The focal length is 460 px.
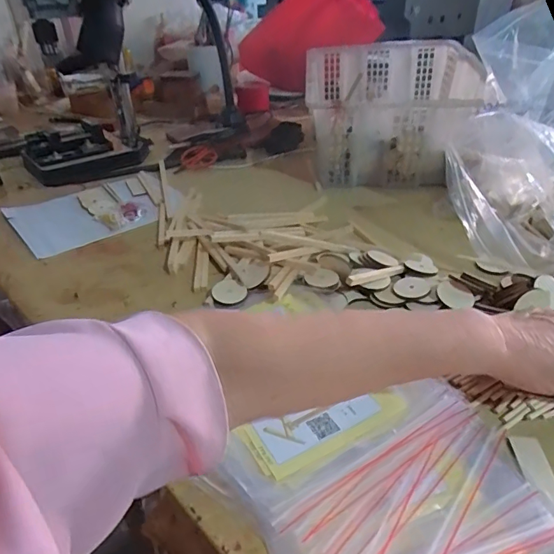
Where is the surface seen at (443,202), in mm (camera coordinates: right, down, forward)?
(288, -129, 793)

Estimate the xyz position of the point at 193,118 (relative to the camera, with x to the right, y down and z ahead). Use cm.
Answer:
(-22.0, -41.6, 120.6)

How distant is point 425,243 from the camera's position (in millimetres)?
748

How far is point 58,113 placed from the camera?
4.239 ft

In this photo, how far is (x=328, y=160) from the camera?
2.787 ft

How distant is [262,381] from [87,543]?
134 mm

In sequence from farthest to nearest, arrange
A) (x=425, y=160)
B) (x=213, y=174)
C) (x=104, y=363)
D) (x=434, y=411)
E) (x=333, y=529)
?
(x=213, y=174)
(x=425, y=160)
(x=434, y=411)
(x=333, y=529)
(x=104, y=363)

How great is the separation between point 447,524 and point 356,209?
0.562 m

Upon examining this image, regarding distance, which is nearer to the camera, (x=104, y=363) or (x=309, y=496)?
(x=104, y=363)

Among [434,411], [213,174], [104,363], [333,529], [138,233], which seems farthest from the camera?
[213,174]

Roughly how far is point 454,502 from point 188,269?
431 mm

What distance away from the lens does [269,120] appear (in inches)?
47.37

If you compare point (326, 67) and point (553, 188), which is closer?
point (553, 188)

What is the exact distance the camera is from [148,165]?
38.53 inches

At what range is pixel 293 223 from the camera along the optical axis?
0.720 metres

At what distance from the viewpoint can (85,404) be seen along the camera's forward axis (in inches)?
8.45

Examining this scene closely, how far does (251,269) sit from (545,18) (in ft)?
1.865

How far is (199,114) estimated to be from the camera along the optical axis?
1216mm

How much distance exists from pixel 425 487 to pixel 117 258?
493 millimetres

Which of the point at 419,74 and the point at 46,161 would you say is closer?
the point at 46,161

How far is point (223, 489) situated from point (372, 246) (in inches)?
15.30

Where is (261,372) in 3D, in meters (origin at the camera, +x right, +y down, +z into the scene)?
(-0.010, 0.063, 0.303)

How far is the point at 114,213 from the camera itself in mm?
758
